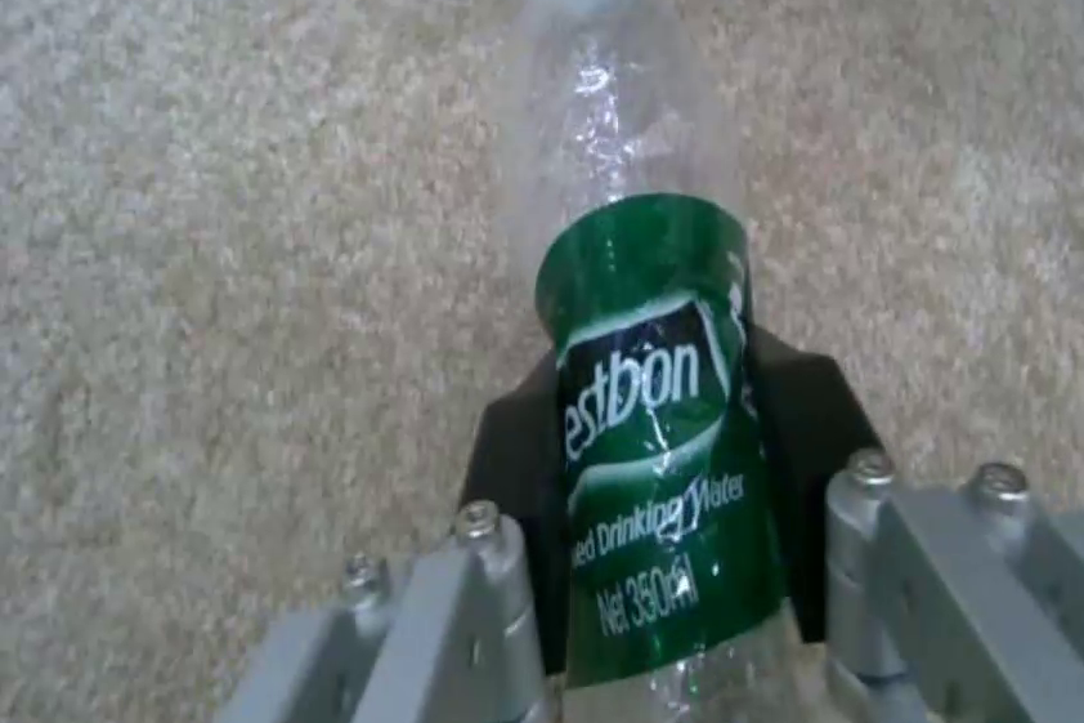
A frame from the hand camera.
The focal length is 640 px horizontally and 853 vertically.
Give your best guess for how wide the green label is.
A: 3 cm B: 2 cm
A
